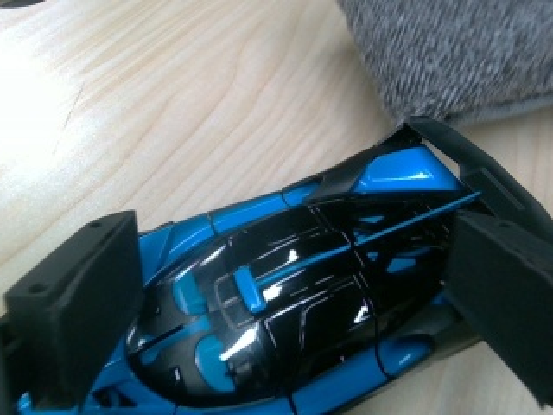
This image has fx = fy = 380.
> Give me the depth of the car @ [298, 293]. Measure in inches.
3.6 in
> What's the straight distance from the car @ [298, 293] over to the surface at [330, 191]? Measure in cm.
3.7 cm
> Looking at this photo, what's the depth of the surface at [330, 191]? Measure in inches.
4.5 in
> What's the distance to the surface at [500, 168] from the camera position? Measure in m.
0.121 m
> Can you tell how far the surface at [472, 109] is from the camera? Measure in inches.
5.7 in
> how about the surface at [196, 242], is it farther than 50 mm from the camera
Yep
